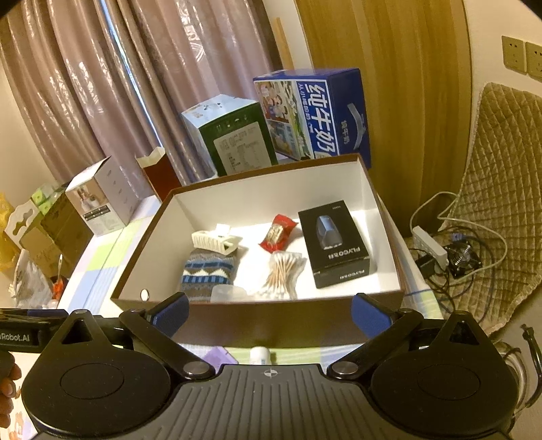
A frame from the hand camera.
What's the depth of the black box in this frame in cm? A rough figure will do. 34
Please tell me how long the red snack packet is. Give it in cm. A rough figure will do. 7
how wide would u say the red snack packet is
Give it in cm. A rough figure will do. 4
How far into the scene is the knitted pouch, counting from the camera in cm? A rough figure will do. 40
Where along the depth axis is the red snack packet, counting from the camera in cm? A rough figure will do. 41
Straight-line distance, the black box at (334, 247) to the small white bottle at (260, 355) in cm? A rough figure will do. 17
